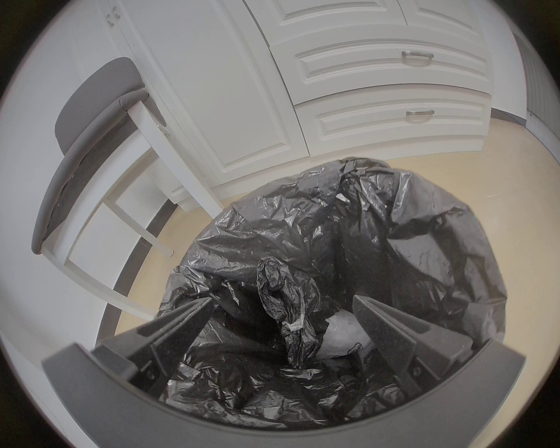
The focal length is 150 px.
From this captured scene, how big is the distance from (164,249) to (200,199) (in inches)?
20.76

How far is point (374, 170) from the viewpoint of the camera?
0.107 m

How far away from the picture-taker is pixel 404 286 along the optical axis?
9.6 centimetres

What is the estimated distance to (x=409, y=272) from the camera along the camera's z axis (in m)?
0.088

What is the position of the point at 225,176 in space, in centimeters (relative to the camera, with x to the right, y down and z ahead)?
(-23.3, -20.3, 61.1)

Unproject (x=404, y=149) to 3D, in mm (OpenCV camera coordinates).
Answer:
(448, -269, 412)

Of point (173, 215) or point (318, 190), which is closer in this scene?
point (318, 190)

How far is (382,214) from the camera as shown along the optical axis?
0.104m

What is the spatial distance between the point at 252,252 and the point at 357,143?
0.504m

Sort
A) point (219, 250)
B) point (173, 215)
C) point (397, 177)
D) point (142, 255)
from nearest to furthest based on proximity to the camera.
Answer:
point (397, 177) → point (219, 250) → point (142, 255) → point (173, 215)

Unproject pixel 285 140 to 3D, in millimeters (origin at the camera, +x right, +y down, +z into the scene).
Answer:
(20, -280, 469)

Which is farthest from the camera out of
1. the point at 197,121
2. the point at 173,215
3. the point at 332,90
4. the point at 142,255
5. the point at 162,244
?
the point at 173,215

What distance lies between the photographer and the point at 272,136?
462mm

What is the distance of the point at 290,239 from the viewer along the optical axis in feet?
0.474

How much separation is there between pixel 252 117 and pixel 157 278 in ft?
2.466

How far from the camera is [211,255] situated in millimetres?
136

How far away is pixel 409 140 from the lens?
0.380m

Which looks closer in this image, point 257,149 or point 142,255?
point 257,149

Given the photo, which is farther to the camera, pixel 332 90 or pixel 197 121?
pixel 197 121

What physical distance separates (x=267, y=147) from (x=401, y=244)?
0.510 metres

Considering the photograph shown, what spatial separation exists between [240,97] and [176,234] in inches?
27.88

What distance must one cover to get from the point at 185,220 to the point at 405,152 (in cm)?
108.6

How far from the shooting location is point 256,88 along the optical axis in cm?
34.5
